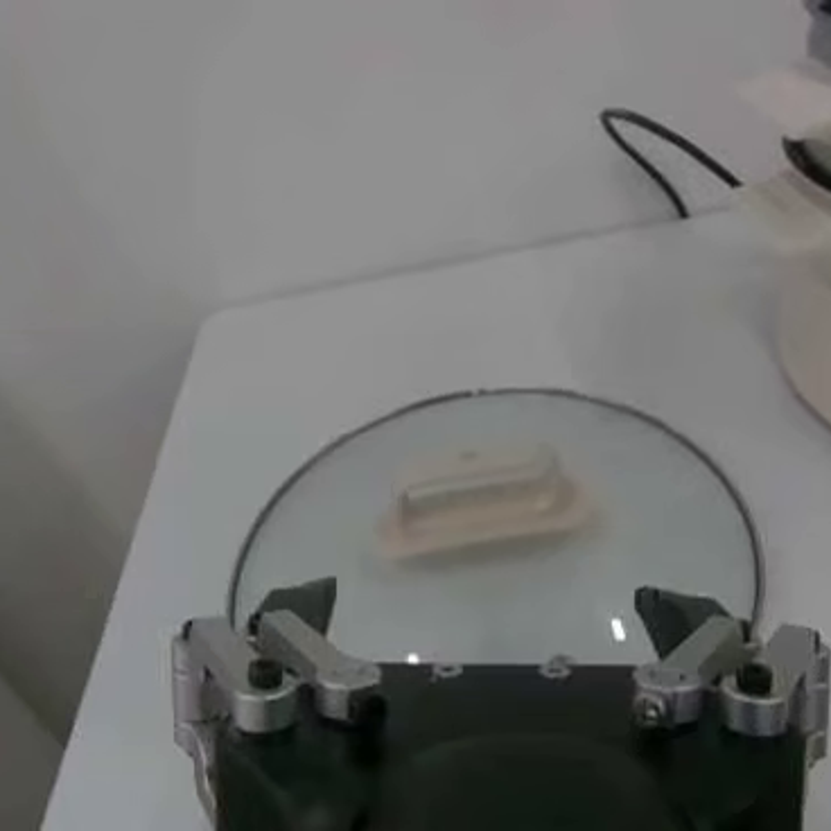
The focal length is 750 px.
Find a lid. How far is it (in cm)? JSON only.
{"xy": [493, 515], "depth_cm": 38.0}
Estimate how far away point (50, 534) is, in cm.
80.4
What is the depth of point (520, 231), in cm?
68.1
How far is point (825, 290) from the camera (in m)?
0.41
